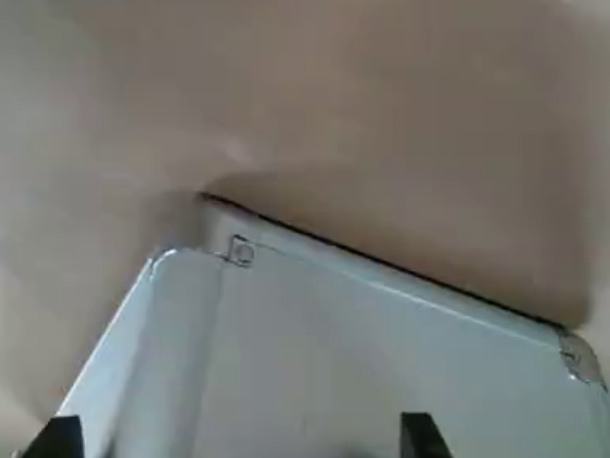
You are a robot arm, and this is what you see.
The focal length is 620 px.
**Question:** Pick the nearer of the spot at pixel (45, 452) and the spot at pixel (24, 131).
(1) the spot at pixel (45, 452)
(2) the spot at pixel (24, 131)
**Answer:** 1

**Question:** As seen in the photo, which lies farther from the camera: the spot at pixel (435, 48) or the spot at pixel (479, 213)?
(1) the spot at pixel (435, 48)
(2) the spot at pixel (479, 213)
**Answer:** 2

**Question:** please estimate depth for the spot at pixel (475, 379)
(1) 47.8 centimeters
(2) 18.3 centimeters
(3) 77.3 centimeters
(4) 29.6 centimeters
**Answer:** 2

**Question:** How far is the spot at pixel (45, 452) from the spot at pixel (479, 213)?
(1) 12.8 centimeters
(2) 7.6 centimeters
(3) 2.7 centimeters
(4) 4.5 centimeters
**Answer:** 1

